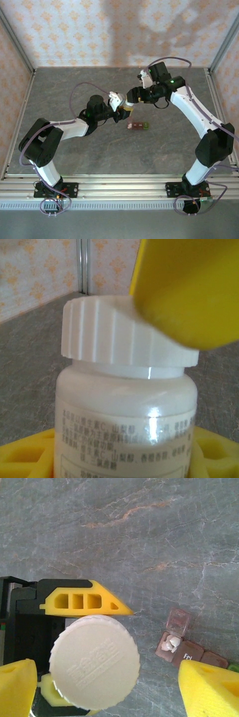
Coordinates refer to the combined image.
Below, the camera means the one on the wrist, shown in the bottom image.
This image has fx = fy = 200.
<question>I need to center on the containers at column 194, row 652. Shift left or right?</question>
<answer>right</answer>
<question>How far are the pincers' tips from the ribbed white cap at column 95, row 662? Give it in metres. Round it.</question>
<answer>0.01</answer>
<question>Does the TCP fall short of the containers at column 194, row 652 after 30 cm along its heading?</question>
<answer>No</answer>
